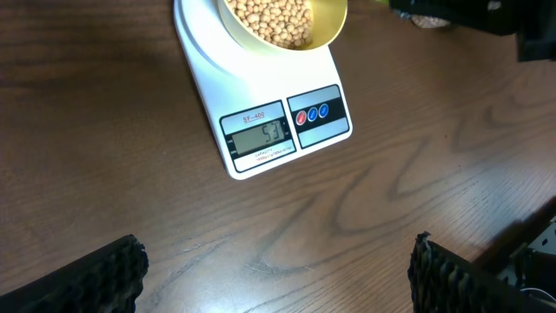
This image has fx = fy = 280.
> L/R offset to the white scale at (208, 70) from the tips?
Measured left/right from the fingertips, the white scale at (208, 70) sits 6.6 centimeters to the left.
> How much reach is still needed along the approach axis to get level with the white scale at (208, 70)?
Measured along the approach axis, the fingertips are short of the white scale at (208, 70) by 19.6 centimeters.
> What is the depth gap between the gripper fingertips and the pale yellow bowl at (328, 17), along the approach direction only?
The forward offset of the pale yellow bowl at (328, 17) from the gripper's fingertips along the tool axis is 22.6 centimeters.
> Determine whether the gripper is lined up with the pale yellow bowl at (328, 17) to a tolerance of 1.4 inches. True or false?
False.
